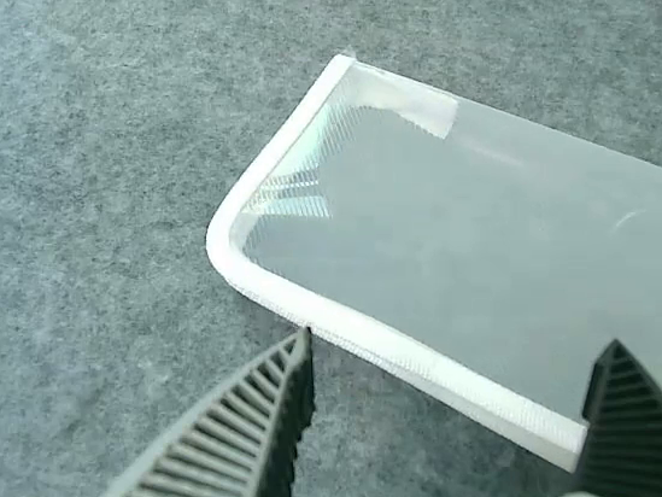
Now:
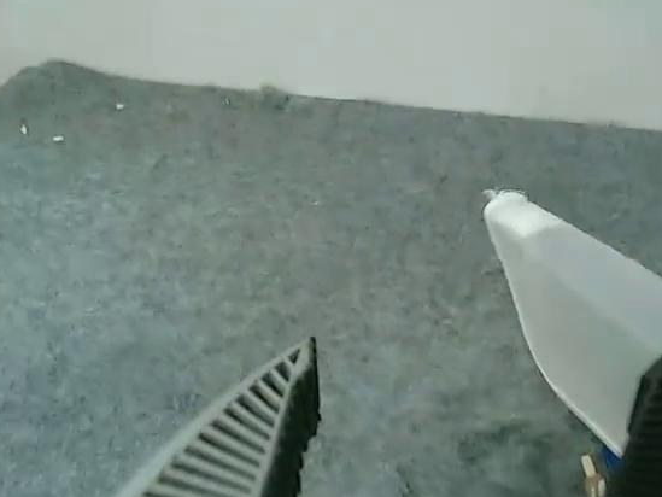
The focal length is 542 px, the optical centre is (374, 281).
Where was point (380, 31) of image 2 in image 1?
out of view
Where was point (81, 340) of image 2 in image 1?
[114, 105]
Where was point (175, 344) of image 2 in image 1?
[237, 143]
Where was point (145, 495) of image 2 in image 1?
on the gripper
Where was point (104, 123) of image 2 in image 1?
out of view
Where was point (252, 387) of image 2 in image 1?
on the gripper
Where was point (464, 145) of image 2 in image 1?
out of view
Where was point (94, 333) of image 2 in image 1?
[134, 100]
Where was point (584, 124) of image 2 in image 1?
out of view
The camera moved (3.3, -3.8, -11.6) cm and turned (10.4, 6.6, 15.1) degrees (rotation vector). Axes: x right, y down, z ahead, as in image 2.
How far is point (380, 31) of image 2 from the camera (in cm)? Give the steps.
Same point in image 1: out of view, so can't triangulate
Estimated depth: about 49.5 cm
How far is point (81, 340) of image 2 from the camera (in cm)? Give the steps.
Same point in image 1: (114, 105)
Lens distortion: small
With the camera's turn undone = (114, 105) rotated by (-10.4, -6.6, -15.1) degrees = (16, 283)
Disparity in x = 16 - 81 = -65 px
Pixels from centre = 16 - 374 = -358 px
Depth = (focal length * move right - pixels from centre * move ahead) / disparity = (542 * 3.3 - (-358) * (-11.6)) / (-65) = (1788.6 - 4152.8) / (-65) = -2364.2 / (-65) = 36.4 cm
